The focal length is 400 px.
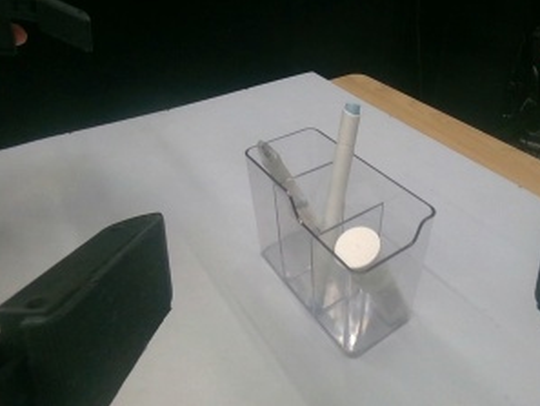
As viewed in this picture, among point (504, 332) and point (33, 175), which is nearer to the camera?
point (504, 332)

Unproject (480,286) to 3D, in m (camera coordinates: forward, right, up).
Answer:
(0.295, 0.166, -0.066)

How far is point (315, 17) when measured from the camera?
1142 mm

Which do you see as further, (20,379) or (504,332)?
(504,332)

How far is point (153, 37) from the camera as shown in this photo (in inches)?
35.43

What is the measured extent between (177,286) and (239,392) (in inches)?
4.11

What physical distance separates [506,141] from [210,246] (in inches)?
70.02

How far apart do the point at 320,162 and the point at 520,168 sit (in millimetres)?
291

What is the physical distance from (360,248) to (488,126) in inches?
66.40

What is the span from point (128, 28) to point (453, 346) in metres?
0.875

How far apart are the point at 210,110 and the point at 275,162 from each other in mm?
356

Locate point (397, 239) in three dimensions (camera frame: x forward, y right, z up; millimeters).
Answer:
(253, 84, -24)

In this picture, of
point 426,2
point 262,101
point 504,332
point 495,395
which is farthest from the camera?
point 426,2

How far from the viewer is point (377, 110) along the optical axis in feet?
1.792

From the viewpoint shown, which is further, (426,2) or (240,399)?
(426,2)

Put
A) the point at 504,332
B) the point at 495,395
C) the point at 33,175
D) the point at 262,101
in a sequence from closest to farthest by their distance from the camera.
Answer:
1. the point at 495,395
2. the point at 504,332
3. the point at 33,175
4. the point at 262,101

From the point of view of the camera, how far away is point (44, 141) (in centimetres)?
52.5

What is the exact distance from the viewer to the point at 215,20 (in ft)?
3.189

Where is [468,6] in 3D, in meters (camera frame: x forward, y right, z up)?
(1.460, 0.773, 0.767)

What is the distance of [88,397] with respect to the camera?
6.6 centimetres

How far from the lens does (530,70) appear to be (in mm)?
1600

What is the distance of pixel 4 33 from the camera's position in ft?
0.984

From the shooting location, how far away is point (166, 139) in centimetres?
51.4
